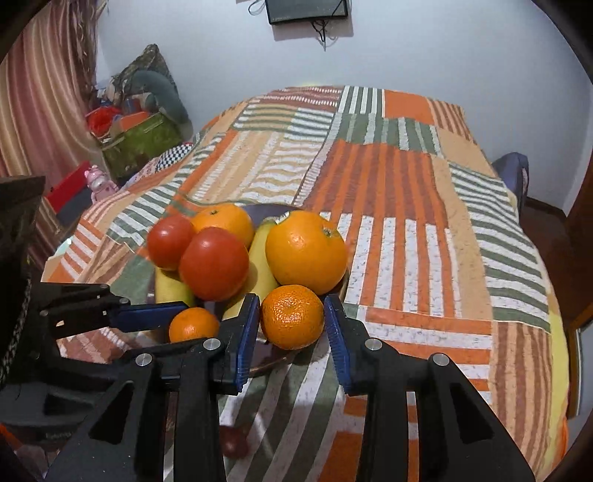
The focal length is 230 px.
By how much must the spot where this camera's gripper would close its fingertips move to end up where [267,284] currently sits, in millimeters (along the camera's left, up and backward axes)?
(18, 9, -36)

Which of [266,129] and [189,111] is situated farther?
[189,111]

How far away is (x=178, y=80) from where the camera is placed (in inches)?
43.59

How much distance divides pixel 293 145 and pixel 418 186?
218 millimetres

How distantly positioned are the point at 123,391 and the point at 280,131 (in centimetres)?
43.6

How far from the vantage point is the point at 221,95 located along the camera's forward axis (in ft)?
3.813

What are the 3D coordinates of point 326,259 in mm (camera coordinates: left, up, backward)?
(-24, -9, -149)

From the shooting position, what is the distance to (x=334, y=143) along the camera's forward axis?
0.353 metres

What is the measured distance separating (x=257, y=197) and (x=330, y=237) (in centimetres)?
16.7

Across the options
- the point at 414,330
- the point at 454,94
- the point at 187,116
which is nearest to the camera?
the point at 414,330

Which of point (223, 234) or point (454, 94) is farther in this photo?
point (454, 94)

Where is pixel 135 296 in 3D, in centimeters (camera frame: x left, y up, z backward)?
(17.8, -5.8, -21.6)

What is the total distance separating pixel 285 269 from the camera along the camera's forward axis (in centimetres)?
15.3

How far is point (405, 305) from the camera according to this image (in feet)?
0.522

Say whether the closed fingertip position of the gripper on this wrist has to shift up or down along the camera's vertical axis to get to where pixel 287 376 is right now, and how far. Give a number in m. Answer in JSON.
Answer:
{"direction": "down", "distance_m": 0.052}

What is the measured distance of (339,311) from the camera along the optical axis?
0.099 metres

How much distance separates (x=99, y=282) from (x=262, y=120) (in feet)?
1.342

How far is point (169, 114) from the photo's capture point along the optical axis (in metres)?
1.193

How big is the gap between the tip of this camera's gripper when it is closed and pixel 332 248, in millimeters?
50

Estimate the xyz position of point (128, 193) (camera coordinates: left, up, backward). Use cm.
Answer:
(32.4, 10.5, -36.7)

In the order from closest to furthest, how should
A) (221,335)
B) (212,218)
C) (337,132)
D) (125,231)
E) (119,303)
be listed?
(221,335), (119,303), (212,218), (125,231), (337,132)

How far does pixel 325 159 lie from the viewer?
1.076ft

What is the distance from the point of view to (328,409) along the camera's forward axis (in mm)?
115

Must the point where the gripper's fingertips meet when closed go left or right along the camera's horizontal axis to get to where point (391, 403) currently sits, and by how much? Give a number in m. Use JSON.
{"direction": "right", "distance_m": 0.027}

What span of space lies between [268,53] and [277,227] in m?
1.277

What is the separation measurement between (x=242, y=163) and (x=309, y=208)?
17.3 cm

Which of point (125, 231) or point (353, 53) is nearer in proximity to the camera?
point (125, 231)
